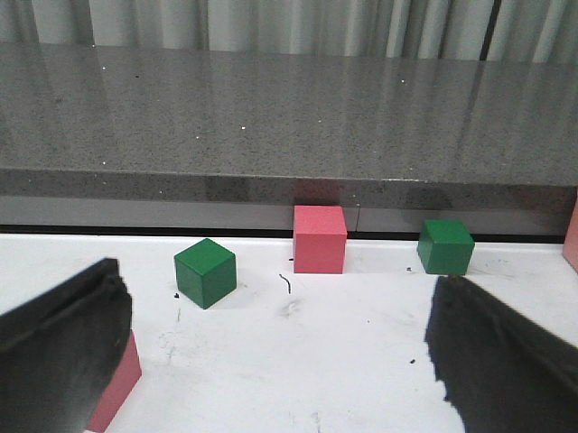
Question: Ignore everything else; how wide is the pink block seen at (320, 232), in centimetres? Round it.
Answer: 6 cm

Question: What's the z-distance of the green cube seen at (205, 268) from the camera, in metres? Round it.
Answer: 0.46 m

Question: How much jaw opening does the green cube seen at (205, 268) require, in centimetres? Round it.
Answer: 7 cm

